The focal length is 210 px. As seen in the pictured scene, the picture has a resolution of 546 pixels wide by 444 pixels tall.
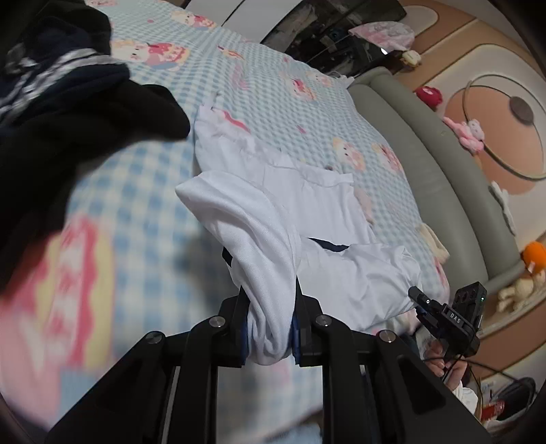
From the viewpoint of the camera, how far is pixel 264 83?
0.558 metres

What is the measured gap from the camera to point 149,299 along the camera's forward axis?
0.465ft

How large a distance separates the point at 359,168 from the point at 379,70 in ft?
3.651

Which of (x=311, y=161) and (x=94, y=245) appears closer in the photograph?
(x=94, y=245)

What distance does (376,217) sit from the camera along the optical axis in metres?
0.554

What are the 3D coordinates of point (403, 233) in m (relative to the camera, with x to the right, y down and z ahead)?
(0.387, 0.020, 0.516)

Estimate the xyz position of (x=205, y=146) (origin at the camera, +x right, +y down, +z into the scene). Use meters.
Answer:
(-0.080, -0.102, 0.247)

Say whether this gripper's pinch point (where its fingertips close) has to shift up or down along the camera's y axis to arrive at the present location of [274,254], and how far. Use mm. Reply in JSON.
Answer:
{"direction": "up", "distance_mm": 21}

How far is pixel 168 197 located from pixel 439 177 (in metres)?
1.061

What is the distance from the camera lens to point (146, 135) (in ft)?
0.673

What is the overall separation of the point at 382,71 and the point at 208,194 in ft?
5.472

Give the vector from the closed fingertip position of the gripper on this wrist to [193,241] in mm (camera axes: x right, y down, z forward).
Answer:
(-72, -20, 64)

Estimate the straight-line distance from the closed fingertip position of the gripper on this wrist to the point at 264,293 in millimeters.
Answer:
43

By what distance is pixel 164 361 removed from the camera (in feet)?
0.194

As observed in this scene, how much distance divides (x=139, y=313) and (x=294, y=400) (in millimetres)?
185

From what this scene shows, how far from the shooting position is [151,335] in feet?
0.218

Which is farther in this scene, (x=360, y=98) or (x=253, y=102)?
(x=360, y=98)

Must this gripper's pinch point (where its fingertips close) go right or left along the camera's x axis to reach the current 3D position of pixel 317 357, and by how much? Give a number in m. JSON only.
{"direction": "right", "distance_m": 0.019}

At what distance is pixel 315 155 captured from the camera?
0.525m

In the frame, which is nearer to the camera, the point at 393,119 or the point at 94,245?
the point at 94,245

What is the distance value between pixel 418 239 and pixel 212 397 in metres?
0.655

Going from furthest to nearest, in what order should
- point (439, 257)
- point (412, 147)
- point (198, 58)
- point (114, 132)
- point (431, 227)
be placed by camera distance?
1. point (412, 147)
2. point (431, 227)
3. point (439, 257)
4. point (198, 58)
5. point (114, 132)

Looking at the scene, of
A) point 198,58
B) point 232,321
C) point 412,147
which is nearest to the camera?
point 232,321

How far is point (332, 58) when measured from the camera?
1513mm

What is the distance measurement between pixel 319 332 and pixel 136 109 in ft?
0.824

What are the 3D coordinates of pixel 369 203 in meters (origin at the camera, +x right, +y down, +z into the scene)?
(0.300, -0.068, 0.572)

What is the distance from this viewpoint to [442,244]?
25.00 inches
